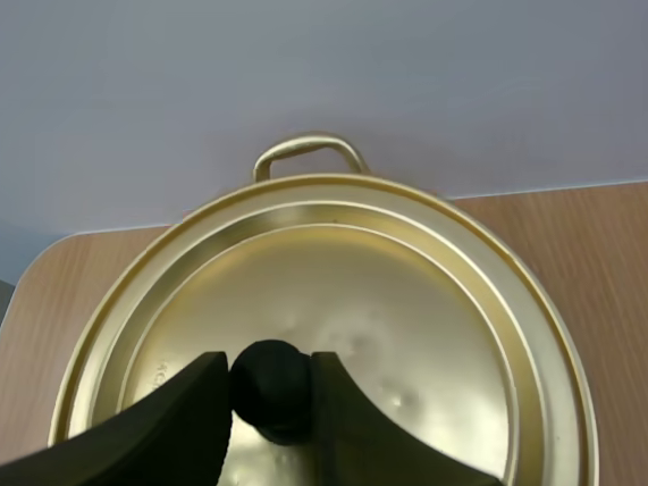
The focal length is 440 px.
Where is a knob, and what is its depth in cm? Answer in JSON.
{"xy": [271, 397], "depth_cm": 11.6}
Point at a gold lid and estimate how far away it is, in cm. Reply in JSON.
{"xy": [401, 328], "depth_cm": 16.4}
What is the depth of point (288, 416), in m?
0.117
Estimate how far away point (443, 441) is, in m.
0.145
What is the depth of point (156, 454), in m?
0.076
